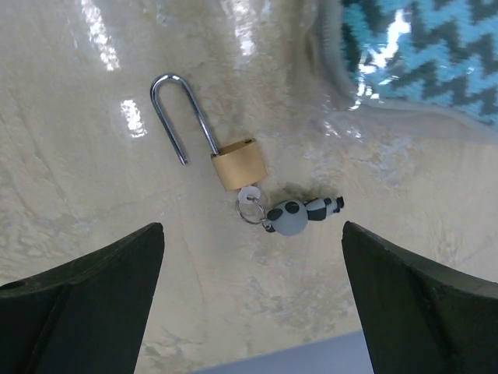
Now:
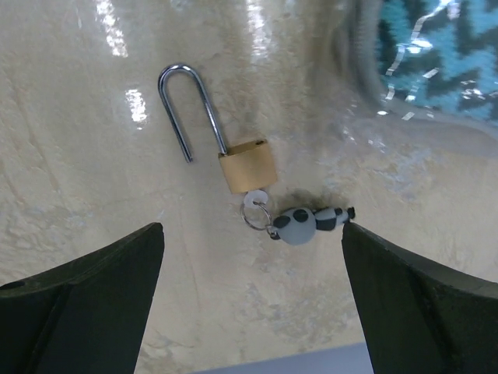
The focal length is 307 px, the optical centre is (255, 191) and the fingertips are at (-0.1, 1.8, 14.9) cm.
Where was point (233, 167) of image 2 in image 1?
[225, 166]
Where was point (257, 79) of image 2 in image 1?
[242, 83]
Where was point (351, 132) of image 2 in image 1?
[332, 126]
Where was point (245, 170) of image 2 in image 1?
[237, 168]
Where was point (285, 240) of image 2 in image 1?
[280, 232]
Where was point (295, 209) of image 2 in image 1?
[287, 201]
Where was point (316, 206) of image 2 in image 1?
[306, 198]
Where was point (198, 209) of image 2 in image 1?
[195, 208]
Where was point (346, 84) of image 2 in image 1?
[321, 82]
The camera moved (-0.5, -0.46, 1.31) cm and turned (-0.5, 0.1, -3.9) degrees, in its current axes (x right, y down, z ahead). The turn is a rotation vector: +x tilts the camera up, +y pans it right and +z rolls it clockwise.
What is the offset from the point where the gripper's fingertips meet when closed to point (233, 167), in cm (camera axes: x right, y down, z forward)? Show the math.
Same point in image 1: (225, 166)
Lens distortion: small
With the camera's turn undone = (225, 166) rotated by (0.5, -0.1, 3.9) degrees = (226, 161)
Parallax in x = 226 - 233 = -7 px, too small to triangulate
Estimated depth ~ 17.9 cm
Right of the camera = (x - centre x) * depth / focal length = (233 - 255) * 17.9 / 307 = -1.3 cm
Down from the camera = (y - centre y) * depth / focal length = (167 - 191) * 17.9 / 307 = -1.4 cm
Offset = (right, down, depth) - fingertips = (-1.3, -1.4, 17.9) - (-0.1, 1.8, 14.9) = (-1.2, -3.2, 3.0) cm
Would the fingertips close on that exact spot? no
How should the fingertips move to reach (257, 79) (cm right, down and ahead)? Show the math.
Same point in image 1: (242, 83)
Lens distortion: small
With the camera's turn undone = (242, 83) rotated by (0.5, -0.1, 3.9) degrees = (249, 79)
Parallax in x = 249 - 257 = -8 px, too small to triangulate
Estimated depth ~ 16.3 cm
Right of the camera = (x - centre x) * depth / focal length = (257 - 255) * 16.3 / 307 = 0.1 cm
Down from the camera = (y - centre y) * depth / focal length = (79 - 191) * 16.3 / 307 = -5.9 cm
Offset = (right, down, depth) - fingertips = (0.1, -5.9, 16.3) - (-0.1, 1.8, 14.9) = (0.2, -7.7, 1.4) cm
Would the fingertips close on that exact spot? no
